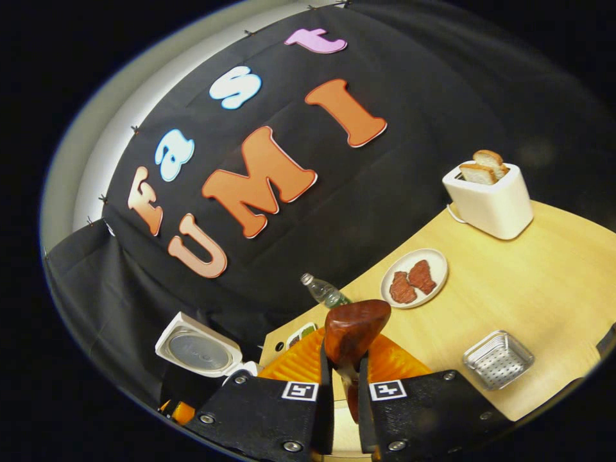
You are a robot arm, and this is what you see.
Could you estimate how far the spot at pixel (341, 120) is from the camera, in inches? 24.1 inches
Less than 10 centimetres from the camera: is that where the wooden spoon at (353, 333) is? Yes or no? Yes
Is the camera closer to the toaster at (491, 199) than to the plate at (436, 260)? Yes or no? Yes
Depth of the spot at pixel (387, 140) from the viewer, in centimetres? 61.2 centimetres
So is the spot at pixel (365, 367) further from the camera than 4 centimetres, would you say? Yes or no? Yes
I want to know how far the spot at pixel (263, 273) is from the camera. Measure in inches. 32.7 inches
